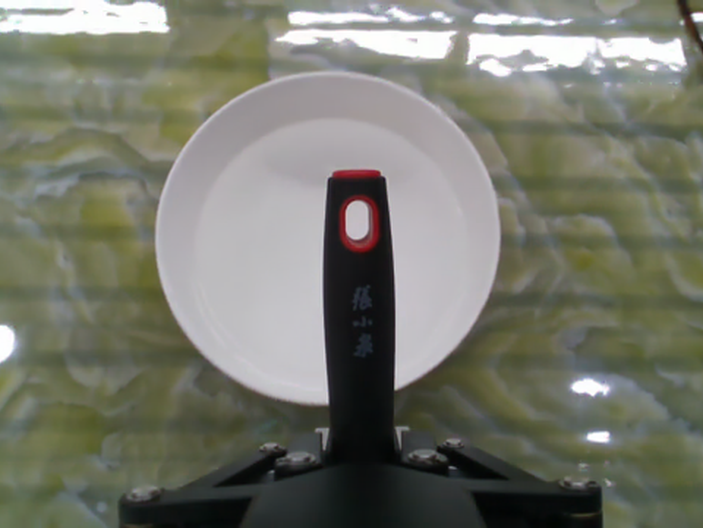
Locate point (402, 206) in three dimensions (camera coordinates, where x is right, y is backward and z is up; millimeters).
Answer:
(32, -412, 36)

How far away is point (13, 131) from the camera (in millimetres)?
447

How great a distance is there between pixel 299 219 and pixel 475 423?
6.68 inches

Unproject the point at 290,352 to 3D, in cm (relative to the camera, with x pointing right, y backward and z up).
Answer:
(-3.5, -38.4, -5.1)

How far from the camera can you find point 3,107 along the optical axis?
0.450m

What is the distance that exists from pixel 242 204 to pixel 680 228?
0.953 feet

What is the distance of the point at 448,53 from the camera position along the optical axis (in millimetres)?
463

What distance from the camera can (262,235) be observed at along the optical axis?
0.410 meters

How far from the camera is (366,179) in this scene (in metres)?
0.150

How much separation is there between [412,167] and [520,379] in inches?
5.95

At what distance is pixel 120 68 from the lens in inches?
17.98

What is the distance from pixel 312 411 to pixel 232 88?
0.731ft

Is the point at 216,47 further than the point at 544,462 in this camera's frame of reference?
Yes

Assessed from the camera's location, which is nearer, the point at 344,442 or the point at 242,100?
the point at 344,442

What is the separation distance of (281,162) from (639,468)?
294 millimetres

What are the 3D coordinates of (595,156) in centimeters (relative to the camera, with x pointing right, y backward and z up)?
(16.8, -44.9, 7.4)

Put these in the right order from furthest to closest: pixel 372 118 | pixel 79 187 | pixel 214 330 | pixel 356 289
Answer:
pixel 79 187, pixel 372 118, pixel 214 330, pixel 356 289

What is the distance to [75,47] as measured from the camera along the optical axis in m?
0.459

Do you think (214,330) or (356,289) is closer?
(356,289)

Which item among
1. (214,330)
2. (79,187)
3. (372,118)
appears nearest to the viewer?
(214,330)

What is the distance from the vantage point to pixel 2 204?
1.437 ft

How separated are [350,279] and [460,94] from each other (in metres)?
0.341

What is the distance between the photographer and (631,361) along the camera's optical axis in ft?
1.389
